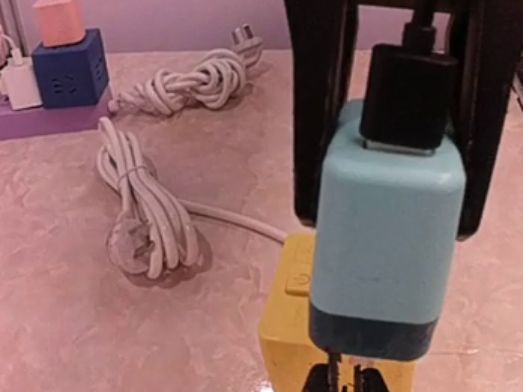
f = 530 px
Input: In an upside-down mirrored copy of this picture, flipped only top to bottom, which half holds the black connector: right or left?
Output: right
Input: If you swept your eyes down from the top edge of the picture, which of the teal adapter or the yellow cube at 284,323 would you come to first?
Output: the teal adapter
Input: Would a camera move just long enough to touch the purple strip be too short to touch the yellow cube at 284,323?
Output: no
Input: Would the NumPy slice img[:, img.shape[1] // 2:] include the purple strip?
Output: no
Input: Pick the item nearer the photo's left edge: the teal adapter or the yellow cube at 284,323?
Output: the yellow cube
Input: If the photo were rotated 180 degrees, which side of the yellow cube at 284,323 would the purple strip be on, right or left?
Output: right
